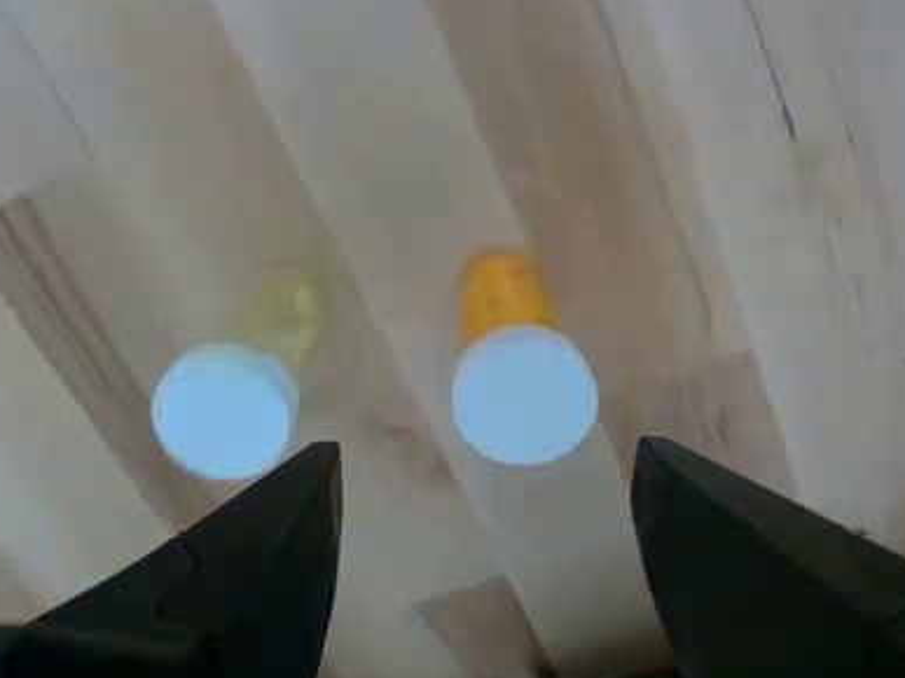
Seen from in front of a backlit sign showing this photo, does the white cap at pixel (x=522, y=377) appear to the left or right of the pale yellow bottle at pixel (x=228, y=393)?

right

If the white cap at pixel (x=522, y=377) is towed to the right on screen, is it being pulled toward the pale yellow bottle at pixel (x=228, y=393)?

no

